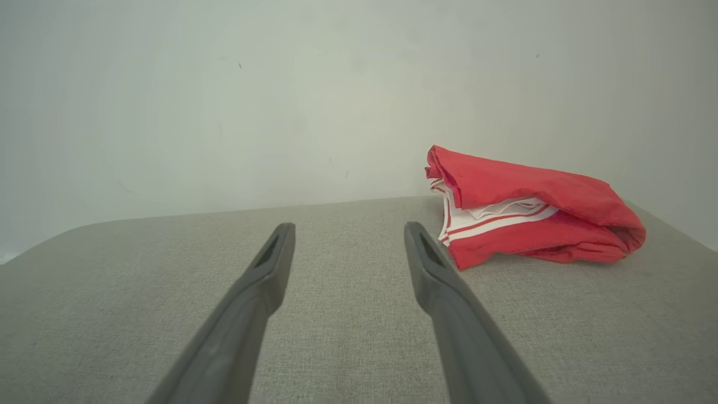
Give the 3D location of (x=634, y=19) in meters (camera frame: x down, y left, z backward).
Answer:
(-0.285, -0.433, -0.402)

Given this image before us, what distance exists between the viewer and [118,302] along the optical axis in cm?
25.5

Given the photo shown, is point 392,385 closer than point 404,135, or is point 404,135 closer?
point 392,385

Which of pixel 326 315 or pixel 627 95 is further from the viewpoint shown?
pixel 627 95

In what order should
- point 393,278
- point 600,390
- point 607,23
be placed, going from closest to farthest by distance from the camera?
point 600,390 → point 393,278 → point 607,23

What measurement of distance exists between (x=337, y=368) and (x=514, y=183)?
21.4 cm

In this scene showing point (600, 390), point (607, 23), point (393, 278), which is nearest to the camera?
point (600, 390)

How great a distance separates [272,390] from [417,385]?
87 millimetres

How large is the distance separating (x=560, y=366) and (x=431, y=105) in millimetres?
434

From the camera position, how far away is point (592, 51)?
434 mm

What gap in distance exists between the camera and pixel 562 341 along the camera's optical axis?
0.181 meters

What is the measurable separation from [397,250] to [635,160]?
520mm

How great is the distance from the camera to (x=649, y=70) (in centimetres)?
42.3

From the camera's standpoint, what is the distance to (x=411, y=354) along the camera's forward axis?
7.02 inches

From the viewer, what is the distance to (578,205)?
9.44 inches

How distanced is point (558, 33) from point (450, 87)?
0.187 metres

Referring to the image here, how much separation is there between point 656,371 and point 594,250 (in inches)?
3.95

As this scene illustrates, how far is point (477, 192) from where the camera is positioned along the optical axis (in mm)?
254

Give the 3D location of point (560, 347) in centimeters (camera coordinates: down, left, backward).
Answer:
(9.8, -13.5, -17.8)

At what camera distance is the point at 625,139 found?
0.474 m

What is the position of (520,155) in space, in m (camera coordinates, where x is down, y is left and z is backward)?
(-0.088, -0.310, -0.522)

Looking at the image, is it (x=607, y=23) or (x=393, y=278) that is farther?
(x=607, y=23)

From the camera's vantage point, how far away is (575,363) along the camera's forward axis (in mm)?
169
